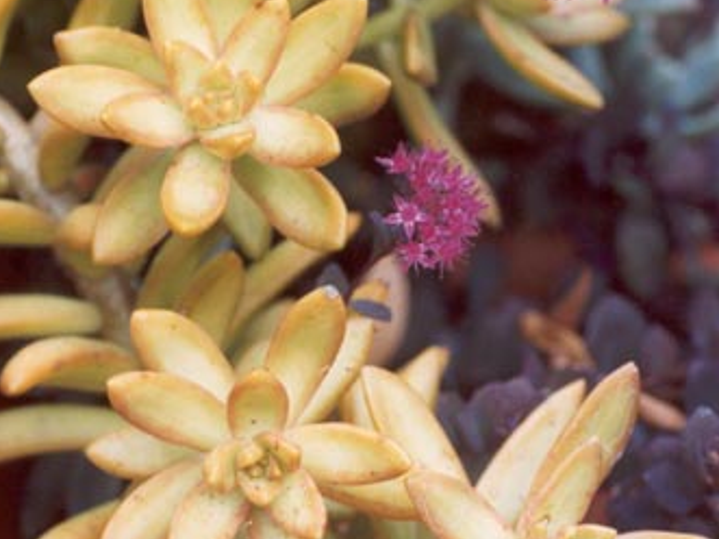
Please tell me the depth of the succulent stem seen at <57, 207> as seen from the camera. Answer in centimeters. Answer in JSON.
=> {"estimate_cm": 46}
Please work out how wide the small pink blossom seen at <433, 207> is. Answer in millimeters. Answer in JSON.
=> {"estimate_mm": 16}
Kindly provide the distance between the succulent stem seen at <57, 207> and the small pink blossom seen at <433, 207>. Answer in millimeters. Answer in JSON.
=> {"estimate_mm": 81}
